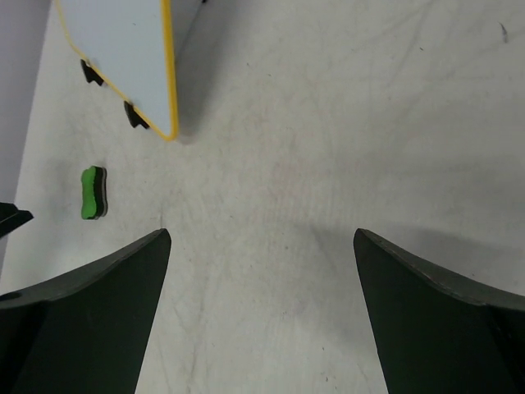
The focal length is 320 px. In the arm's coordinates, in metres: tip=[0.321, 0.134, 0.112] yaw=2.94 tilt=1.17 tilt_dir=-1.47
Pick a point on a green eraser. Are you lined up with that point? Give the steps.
Green eraser: pixel (93, 176)
Spot straight below the gripper: (348, 247)
Gap right in the picture: about -0.349 m
Gap up in the picture: about 0.106 m
Picture right, in the arm's axes = (cos(yaw), sin(yaw)) = (cos(2.94), sin(2.94)) = (-0.980, 0.200)
Picture up, in the arm's axes = (-sin(yaw), cos(yaw)) = (-0.200, -0.980)
Move = gap right * picture right + gap up * picture up = -0.349 * (-0.980, 0.200) + 0.106 * (-0.200, -0.980) = (0.321, -0.174) m
Target = tip + move = (0.321, 0.134) + (0.321, -0.174) = (0.642, -0.040) m
Length of the move = sqrt(0.321^2 + (-0.174)^2) = 0.365 m
Lined up (within 0.02 m)? 0.365 >= 0.02, so no
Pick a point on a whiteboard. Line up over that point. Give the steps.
Whiteboard: pixel (126, 38)
Spot straight below the gripper: (348, 247)
Gap right in the picture: about -0.192 m
Gap up in the picture: about 0.214 m
Picture right, in the arm's axes = (cos(yaw), sin(yaw)) = (cos(2.94), sin(2.94)) = (-0.980, 0.200)
Picture up, in the arm's axes = (-sin(yaw), cos(yaw)) = (-0.200, -0.980)
Move = gap right * picture right + gap up * picture up = -0.192 * (-0.980, 0.200) + 0.214 * (-0.200, -0.980) = (0.145, -0.248) m
Target = tip + move = (0.321, 0.134) + (0.145, -0.248) = (0.466, -0.114) m
Length of the move = sqrt(0.145^2 + (-0.248)^2) = 0.287 m
Lined up already (within 0.02 m)? 0.287 >= 0.02, so no
